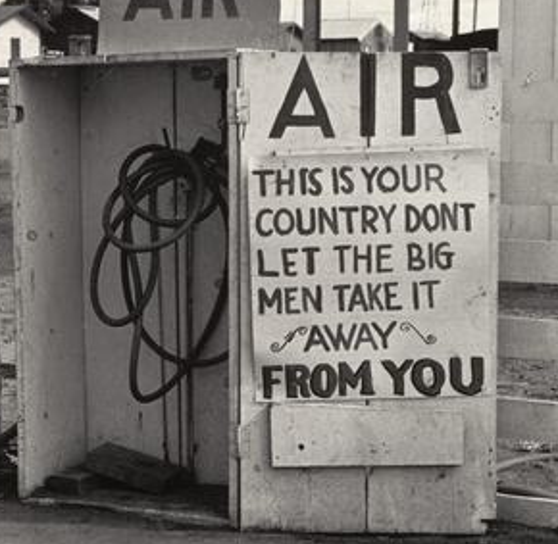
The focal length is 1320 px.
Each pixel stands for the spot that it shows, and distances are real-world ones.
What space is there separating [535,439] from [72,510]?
200 centimetres

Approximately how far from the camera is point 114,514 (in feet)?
18.6

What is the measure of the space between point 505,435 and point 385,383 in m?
0.72

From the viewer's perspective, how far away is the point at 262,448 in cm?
536

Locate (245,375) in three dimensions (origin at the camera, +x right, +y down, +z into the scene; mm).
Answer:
(-137, 417, 5352)

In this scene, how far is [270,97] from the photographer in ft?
17.2

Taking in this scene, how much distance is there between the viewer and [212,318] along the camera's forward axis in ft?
19.1

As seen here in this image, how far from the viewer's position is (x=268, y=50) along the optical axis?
5.26 meters

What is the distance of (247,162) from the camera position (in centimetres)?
529

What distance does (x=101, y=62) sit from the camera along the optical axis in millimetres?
5480

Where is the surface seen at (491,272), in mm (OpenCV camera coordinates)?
(840, -2, 5292)

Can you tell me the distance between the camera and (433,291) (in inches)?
209

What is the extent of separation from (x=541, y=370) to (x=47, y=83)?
4367 mm

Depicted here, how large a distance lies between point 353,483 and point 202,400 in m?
0.98

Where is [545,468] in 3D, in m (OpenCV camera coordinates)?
(1.26, 0.93, 6.41)

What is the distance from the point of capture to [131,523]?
556 centimetres

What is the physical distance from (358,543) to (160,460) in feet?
3.93

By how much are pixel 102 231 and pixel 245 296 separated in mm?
1089
